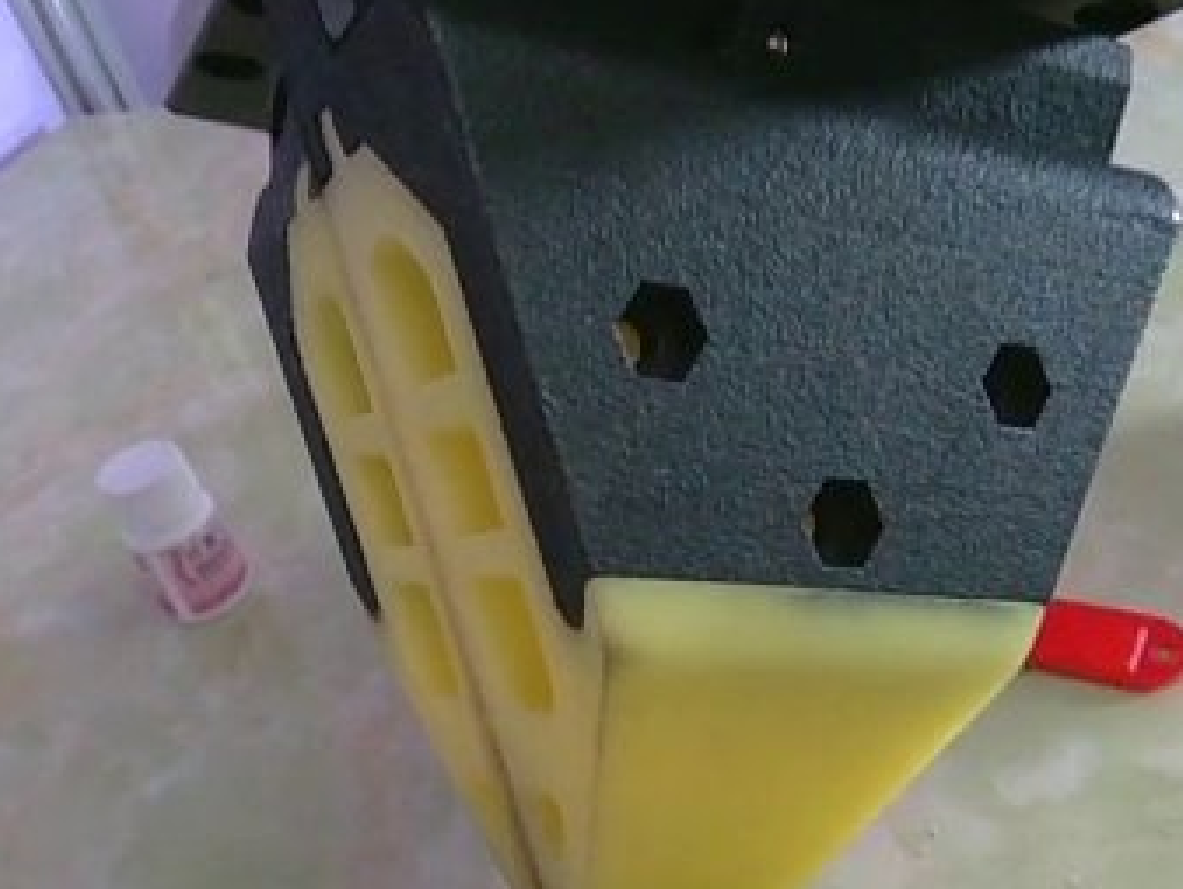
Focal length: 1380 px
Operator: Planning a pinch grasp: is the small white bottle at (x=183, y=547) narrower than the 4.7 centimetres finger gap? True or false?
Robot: True.
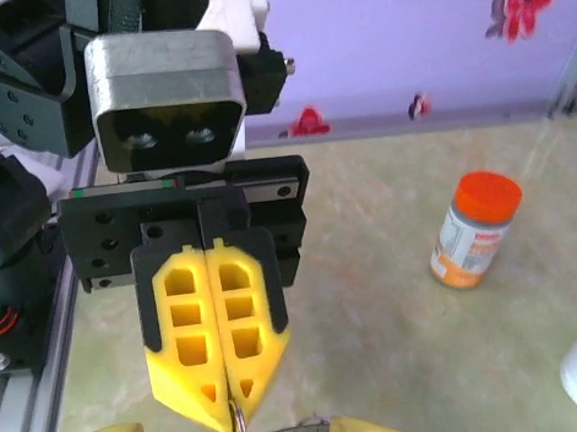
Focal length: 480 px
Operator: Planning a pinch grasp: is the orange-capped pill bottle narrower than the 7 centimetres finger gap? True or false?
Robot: True.
